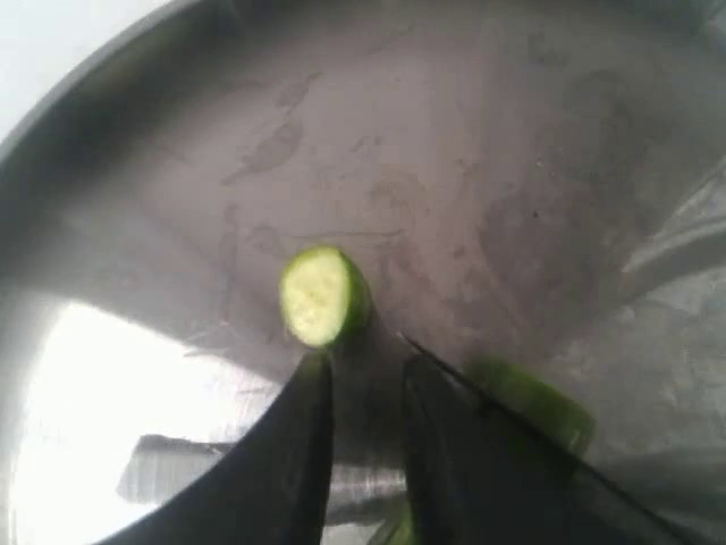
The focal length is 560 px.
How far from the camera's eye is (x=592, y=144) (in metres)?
0.142

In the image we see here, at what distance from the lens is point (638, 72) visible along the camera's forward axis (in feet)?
0.479

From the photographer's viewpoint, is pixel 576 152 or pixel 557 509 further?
pixel 576 152

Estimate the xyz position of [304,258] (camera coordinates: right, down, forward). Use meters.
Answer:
(-0.013, 0.003, 0.127)

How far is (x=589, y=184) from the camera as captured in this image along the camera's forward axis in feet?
0.464

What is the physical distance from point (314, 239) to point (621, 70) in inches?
3.56

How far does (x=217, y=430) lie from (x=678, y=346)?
111 mm

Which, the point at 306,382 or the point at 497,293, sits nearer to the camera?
the point at 306,382

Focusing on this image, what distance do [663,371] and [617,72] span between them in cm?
7.6

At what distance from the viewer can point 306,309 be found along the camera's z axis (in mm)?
124

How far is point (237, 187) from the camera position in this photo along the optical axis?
14.2 centimetres

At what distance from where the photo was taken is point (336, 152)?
14.3cm

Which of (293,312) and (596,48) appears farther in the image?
(596,48)

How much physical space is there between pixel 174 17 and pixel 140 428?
0.099 meters

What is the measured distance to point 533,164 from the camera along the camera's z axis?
142mm

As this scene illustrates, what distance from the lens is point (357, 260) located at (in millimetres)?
138

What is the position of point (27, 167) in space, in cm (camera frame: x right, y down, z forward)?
(-8.1, -1.9, 13.7)

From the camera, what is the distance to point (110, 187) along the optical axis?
0.460 ft

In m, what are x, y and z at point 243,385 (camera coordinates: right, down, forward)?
(-0.028, 0.032, 0.132)

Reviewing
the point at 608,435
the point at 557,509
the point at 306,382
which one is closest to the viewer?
the point at 557,509

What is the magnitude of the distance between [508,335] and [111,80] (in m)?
0.117

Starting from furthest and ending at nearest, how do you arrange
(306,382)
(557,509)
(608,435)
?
(608,435)
(306,382)
(557,509)

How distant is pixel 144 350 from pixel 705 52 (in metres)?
0.160
